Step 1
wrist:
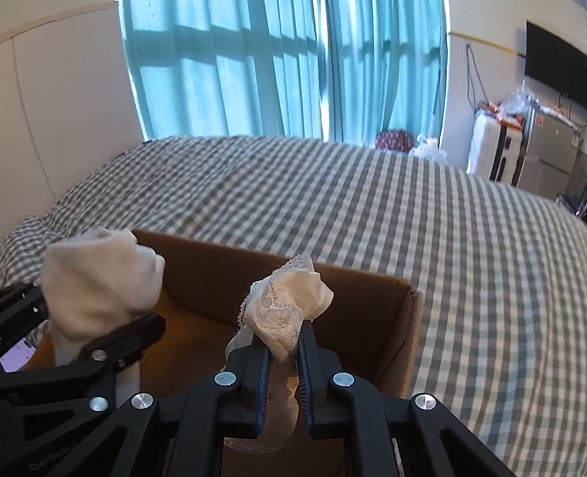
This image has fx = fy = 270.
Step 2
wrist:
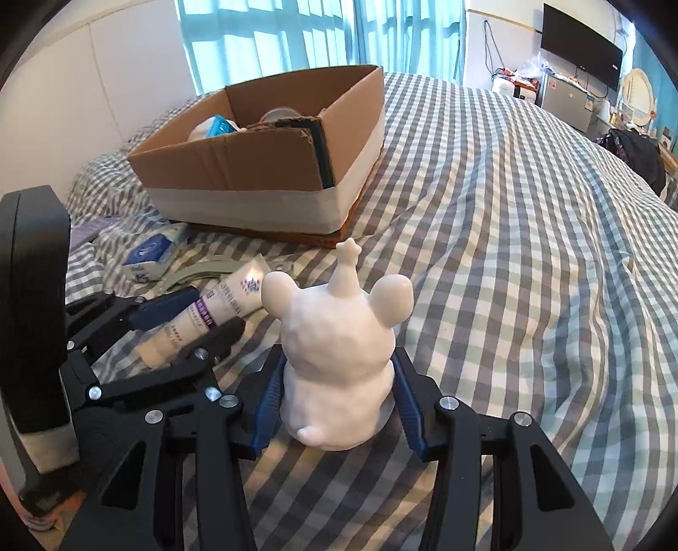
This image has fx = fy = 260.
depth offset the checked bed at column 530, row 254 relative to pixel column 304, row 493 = 6 centimetres
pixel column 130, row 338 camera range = 16 centimetres
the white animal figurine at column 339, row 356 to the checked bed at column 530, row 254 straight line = 17 centimetres
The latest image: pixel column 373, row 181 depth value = 26 centimetres
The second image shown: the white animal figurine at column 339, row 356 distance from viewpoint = 8 centimetres
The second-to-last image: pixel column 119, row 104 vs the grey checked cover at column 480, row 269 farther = Pixel column 119, row 104
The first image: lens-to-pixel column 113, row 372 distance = 9 centimetres
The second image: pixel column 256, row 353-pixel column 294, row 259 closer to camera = Pixel column 256, row 353
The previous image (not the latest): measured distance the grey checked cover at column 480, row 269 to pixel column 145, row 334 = 32 centimetres
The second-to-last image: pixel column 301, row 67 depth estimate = 152 centimetres
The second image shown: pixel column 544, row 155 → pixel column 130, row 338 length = 51 centimetres
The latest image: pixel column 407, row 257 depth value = 19 centimetres
